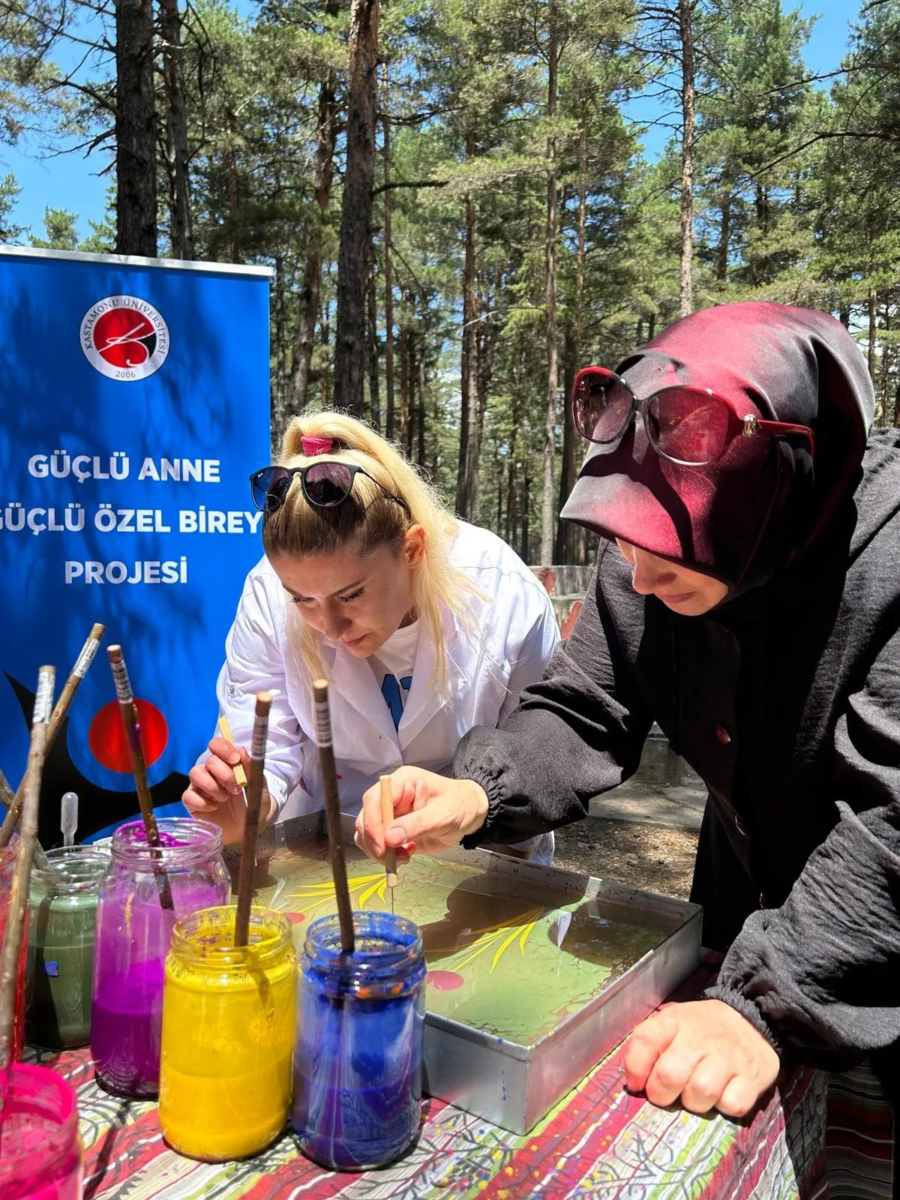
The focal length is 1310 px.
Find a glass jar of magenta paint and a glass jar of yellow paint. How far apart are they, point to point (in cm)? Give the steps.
Glass jar of magenta paint: at (144, 942), depth: about 85.4 cm
Glass jar of yellow paint: at (227, 1035), depth: about 77.0 cm
Gap across the image: about 7.6 cm
Depth gap = 85.4 - 77.0 = 8.4 cm
Total distance = sqrt(gap across the image^2 + depth gap^2) = sqrt(7.6^2 + 8.4^2) = 11.3 cm
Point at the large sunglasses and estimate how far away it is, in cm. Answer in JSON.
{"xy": [666, 418], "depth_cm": 94.3}
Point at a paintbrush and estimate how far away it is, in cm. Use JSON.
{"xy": [334, 811], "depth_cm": 73.0}
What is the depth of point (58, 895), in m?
0.929
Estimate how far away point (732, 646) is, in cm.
105.2
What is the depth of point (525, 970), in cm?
97.3
